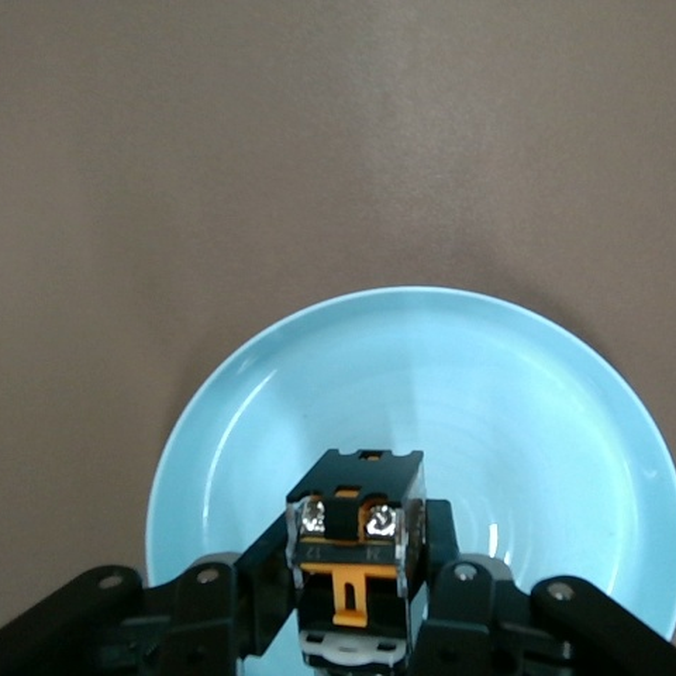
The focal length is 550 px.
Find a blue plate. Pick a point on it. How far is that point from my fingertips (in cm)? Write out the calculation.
Where the fingertips would meet: at (365, 550), depth ≈ 16.4 cm
Blue plate: at (547, 457), depth ≈ 19.8 cm
Forward = object depth − fingertip depth = 19.8 − 16.4 = 3.4 cm
Right of the fingertips ≈ 6.4 cm
Down from the fingertips ≈ -2.1 cm
Distance = √(forward² + right² + down²) = √(3.4² + 6.4² + (-2.1)²) = 7.5 cm
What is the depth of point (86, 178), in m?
0.197
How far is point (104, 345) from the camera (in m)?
0.203
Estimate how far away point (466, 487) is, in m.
0.200
